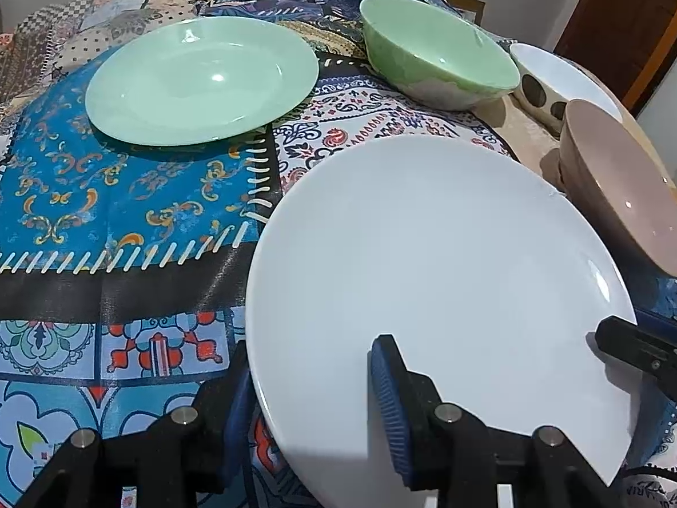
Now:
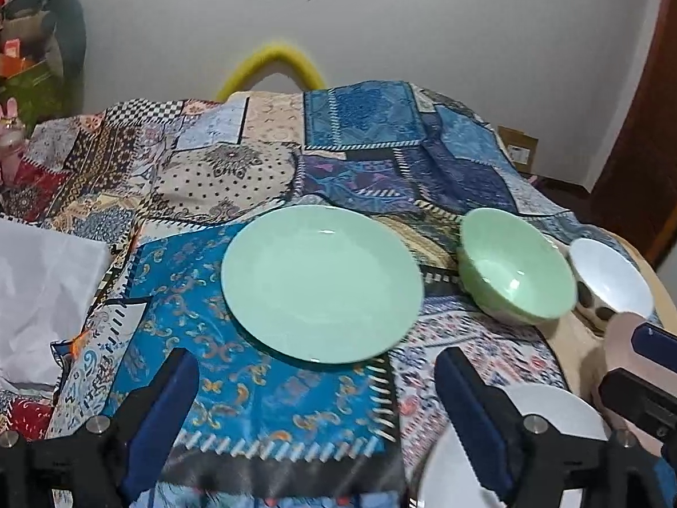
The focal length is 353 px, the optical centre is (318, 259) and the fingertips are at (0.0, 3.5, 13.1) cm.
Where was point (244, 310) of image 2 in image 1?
[102, 116]
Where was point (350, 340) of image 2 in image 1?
[222, 121]
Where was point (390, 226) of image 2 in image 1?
[284, 25]
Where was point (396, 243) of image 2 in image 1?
[288, 34]
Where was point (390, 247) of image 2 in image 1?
[280, 38]
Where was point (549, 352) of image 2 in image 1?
[495, 138]
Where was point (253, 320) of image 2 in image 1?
[110, 121]
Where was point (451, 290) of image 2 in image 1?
[357, 71]
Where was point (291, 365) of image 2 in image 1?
[152, 159]
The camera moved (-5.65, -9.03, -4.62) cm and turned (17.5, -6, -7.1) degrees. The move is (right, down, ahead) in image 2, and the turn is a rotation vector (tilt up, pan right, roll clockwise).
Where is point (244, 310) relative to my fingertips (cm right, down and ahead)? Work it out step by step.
Same point in image 1: (102, 116)
Lens distortion: too large to triangulate
Estimated depth: about 28.0 cm
Right of the camera = (x - centre x) * depth / focal length = (244 - 318) * 28.0 / 353 = -5.9 cm
Down from the camera = (y - centre y) * depth / focal length = (310 - 259) * 28.0 / 353 = 4.0 cm
From the fingertips = (right, down, depth) - fingertips = (-5.9, 4.0, 28.0) - (0.0, 3.5, 13.1) = (-5.9, 0.5, 14.9) cm
Between the fingers? no
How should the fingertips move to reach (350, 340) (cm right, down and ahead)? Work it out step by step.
Same point in image 1: (222, 121)
Lens distortion: too large to triangulate
Estimated depth: about 27.6 cm
Right of the camera: about 2.6 cm
Down from the camera: about 6.5 cm
From the fingertips = (right, down, depth) - fingertips = (2.6, 6.5, 27.6) - (0.0, 3.5, 13.1) = (2.6, 3.0, 14.5) cm
Between the fingers? no
